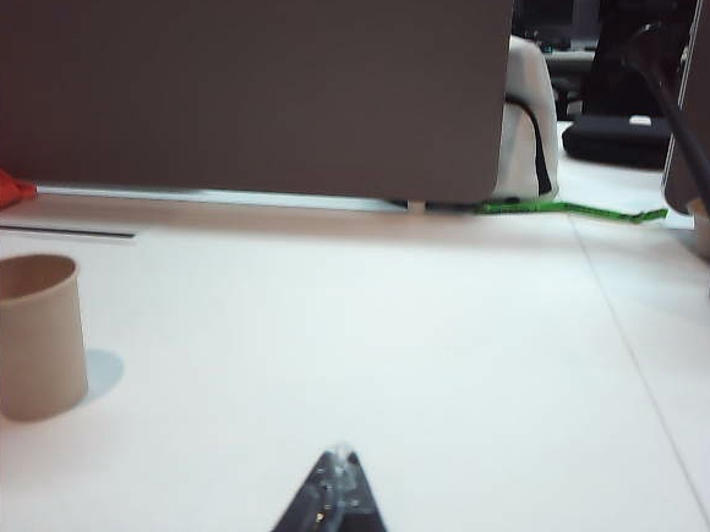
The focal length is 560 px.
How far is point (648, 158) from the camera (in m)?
0.984
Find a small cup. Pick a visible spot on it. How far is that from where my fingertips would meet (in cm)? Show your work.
Where the fingertips would meet: pixel (339, 453), depth ~ 9.6 cm
Small cup: pixel (37, 327), depth ~ 34.1 cm
Forward = object depth - fingertip depth = 34.1 - 9.6 = 24.5 cm
Right of the fingertips ~ -20.7 cm
Down from the fingertips ~ 1.8 cm
Straight-line distance = sqrt(forward**2 + right**2 + down**2) = sqrt(24.5**2 + (-20.7)**2 + 1.8**2) = 32.1 cm
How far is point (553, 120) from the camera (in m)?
0.781
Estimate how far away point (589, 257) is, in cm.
62.7
